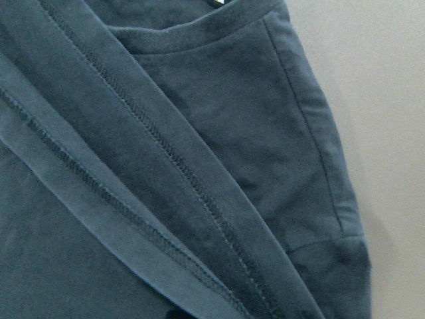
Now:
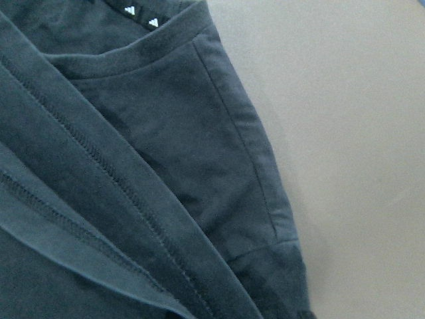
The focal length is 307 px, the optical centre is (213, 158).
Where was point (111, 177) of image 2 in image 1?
[170, 156]
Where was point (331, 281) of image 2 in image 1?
[395, 280]
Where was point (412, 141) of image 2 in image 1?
out of view
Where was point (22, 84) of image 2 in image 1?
[84, 55]
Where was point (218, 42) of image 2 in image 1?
[288, 21]
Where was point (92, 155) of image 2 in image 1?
[152, 133]
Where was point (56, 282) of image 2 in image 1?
[111, 257]
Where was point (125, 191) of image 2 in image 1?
[183, 172]
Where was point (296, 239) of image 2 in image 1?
[362, 234]
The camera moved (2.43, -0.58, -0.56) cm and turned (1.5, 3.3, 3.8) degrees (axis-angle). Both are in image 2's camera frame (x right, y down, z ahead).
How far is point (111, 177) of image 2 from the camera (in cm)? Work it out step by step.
Same point in image 1: (170, 156)
Lens distortion: small
Corrected for the turn = (170, 156) rotated by (-1.5, -3.3, -3.8) degrees = (152, 168)
Parallax in x = 152 - 111 = 41 px
Pixels from centre = 152 - 213 = -61 px
Depth = (focal length · move right - pixels from centre · move ahead) / parallax = (307 · 2.43 - (-61) · (-0.56)) / 41 = (746.01 - 34.16) / 41 = 711.85 / 41 = 17.4 cm
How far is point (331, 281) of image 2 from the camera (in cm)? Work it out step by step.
Same point in image 1: (395, 280)
Lens distortion: small
Corrected for the turn = (395, 280) rotated by (-1.5, -3.3, -3.8) degrees = (381, 274)
Parallax in x = 381 - 331 = 50 px
Pixels from centre = 381 - 213 = 168 px
Depth = (focal length · move right - pixels from centre · move ahead) / parallax = (307 · 2.43 - 168 · (-0.56)) / 50 = (746.01 - (-94.08)) / 50 = 840.09 / 50 = 16.8 cm
